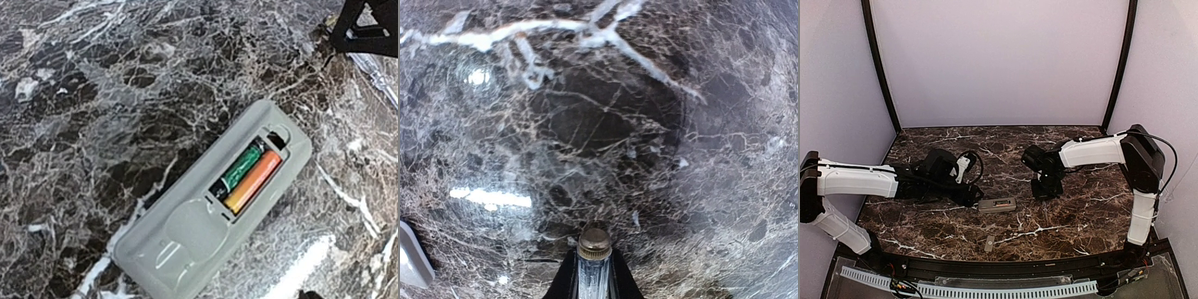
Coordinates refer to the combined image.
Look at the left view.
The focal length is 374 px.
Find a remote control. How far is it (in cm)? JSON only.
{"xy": [211, 208], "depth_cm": 18.6}
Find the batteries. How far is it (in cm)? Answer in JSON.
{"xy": [248, 175], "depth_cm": 20.0}
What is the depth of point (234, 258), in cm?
20.1
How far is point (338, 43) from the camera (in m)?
0.261
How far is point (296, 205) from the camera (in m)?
0.219
